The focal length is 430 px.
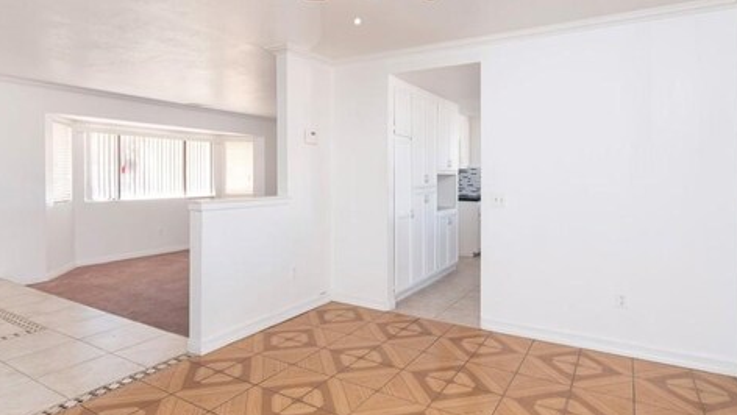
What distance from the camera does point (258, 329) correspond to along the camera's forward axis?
143 inches

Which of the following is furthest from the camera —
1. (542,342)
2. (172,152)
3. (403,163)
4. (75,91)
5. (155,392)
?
(172,152)

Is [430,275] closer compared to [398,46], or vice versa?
[398,46]

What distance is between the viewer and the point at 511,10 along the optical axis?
9.29 ft

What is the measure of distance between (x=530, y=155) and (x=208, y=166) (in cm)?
693

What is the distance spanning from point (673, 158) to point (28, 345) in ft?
16.0

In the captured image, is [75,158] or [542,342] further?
[75,158]

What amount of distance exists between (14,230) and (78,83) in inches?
74.9

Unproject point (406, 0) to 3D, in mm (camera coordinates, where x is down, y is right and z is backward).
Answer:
(-1362, 254, -2726)

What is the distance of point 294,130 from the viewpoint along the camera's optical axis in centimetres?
387

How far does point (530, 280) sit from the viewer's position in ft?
11.1

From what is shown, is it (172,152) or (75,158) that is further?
(172,152)

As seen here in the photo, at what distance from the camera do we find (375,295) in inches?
165

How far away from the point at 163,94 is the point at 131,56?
197cm

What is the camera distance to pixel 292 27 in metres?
3.26

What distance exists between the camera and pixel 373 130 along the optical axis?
4.11 m

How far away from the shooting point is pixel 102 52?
397 centimetres

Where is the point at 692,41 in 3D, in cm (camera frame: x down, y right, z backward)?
(-111, 215, -271)

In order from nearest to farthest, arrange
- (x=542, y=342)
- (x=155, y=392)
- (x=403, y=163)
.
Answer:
(x=155, y=392) < (x=542, y=342) < (x=403, y=163)

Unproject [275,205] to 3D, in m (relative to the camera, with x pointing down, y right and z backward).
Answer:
(-0.03, -0.80, -3.74)

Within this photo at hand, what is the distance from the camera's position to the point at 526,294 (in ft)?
11.2

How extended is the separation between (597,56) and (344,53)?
2.16 meters

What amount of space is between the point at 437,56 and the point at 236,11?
67.2 inches
